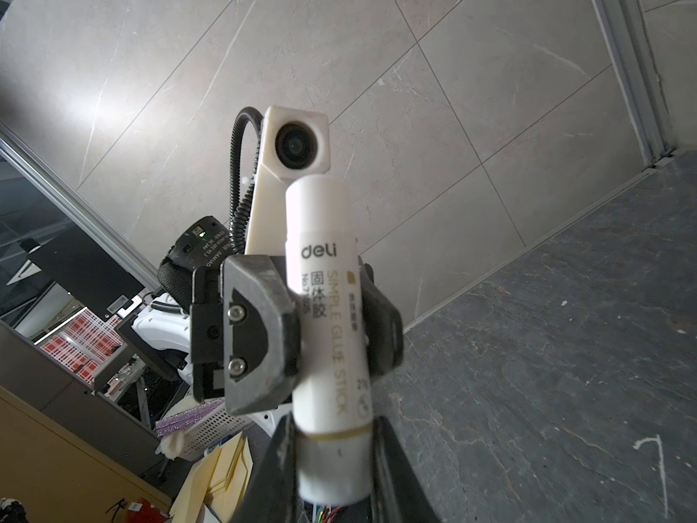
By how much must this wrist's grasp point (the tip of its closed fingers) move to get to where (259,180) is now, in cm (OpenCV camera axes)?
(-4.3, -9.1, 6.0)

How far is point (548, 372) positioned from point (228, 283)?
45.8cm

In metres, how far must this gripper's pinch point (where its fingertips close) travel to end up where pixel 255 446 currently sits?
0.753

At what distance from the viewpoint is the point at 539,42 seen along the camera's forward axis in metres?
0.548

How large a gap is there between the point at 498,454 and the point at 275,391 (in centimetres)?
41.5

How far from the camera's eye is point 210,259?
8.36 inches

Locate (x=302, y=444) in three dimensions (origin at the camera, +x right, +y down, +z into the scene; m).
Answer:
(-0.013, 0.048, 0.081)

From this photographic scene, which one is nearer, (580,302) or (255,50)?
(580,302)

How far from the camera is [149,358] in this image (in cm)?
41.5

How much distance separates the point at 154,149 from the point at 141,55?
15.7 cm

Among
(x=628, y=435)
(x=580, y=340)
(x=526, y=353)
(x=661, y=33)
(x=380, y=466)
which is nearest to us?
(x=380, y=466)

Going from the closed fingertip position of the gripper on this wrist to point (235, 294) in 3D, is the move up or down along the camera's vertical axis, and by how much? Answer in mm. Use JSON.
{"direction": "up", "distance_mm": 37}

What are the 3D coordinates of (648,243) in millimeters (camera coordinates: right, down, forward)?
(454, -26, 464)

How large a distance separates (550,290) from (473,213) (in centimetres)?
22.1

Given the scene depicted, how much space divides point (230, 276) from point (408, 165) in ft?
1.848

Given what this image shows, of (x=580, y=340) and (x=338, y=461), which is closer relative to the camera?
(x=338, y=461)

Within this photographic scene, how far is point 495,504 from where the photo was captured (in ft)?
1.140

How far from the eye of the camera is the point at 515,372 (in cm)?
44.5

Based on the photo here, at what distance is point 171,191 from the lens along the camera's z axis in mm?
624

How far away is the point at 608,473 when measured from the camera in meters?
0.310

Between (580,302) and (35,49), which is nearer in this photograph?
(580,302)

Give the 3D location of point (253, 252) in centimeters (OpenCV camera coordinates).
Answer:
(-5.5, -0.5, 16.5)

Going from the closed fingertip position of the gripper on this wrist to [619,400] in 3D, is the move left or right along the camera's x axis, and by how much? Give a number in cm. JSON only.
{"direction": "right", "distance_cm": 31.4}

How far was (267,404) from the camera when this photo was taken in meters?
0.099

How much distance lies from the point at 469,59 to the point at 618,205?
1.210ft

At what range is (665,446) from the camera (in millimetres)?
299

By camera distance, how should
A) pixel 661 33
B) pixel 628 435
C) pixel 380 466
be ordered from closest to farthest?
pixel 380 466
pixel 628 435
pixel 661 33
